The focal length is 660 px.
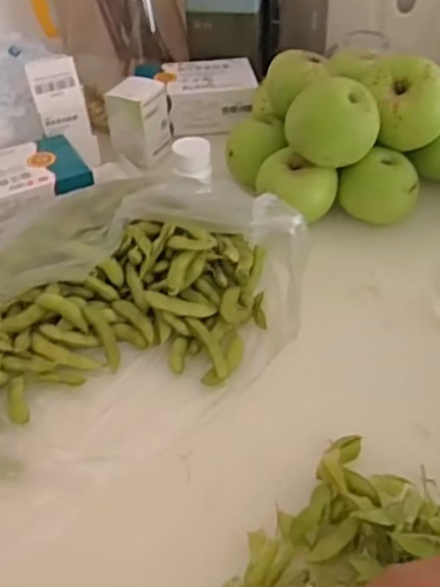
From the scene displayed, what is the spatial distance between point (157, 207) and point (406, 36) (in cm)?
50.1

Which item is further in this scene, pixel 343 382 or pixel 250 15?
pixel 250 15

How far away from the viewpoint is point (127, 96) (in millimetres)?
640

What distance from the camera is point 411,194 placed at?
567 millimetres

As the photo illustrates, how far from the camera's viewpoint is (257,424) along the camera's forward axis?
439mm

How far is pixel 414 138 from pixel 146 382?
0.313m

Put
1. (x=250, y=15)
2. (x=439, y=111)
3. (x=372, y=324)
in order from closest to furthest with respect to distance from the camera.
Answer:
(x=372, y=324)
(x=439, y=111)
(x=250, y=15)

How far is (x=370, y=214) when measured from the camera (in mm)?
572

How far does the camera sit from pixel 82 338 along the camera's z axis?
0.482 m

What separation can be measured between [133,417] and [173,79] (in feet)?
1.403

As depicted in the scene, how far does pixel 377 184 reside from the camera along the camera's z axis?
560mm

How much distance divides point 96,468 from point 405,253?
1.058 feet

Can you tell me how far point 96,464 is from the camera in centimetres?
39.7

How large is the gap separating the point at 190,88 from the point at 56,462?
1.481 feet

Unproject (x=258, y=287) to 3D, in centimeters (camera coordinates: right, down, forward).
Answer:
(3.1, -0.5, 51.8)

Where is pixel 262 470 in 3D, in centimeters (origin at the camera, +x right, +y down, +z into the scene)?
(2.6, 10.9, 41.5)

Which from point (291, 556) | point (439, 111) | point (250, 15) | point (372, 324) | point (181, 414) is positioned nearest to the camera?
point (291, 556)

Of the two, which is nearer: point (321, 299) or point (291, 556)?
point (291, 556)

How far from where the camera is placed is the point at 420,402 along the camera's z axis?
44.5 centimetres

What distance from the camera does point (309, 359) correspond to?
471 millimetres

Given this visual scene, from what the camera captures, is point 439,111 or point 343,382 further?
point 439,111

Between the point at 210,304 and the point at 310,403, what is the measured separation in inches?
4.17

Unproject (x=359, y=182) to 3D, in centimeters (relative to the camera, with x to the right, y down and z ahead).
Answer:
(12.2, -9.6, 56.7)
